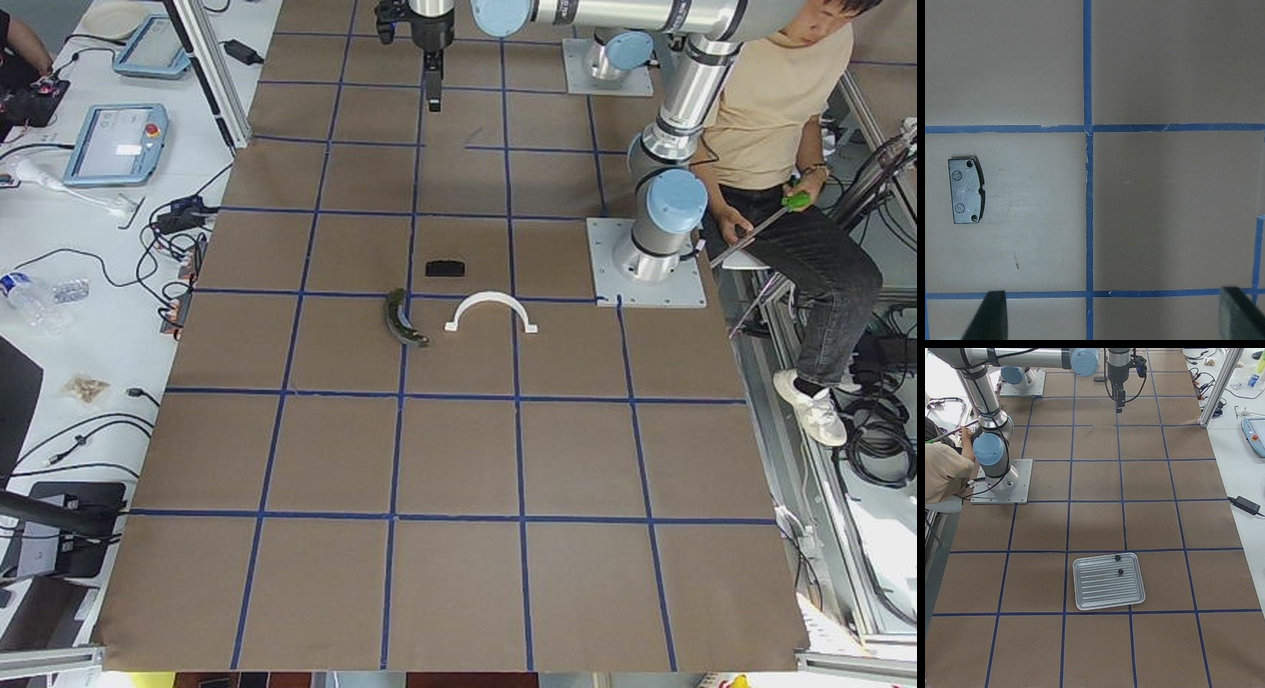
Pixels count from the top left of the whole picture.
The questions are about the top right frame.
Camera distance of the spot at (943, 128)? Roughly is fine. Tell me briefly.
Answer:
Maybe 46 centimeters.
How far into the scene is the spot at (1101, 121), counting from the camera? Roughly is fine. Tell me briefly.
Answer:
Looks like 47 centimeters.
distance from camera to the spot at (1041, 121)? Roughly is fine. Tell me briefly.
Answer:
Roughly 46 centimeters.
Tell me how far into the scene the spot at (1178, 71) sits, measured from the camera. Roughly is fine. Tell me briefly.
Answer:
Maybe 46 centimeters.
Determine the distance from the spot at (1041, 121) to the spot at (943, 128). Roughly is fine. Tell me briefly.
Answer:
Straight line: 13 centimeters.
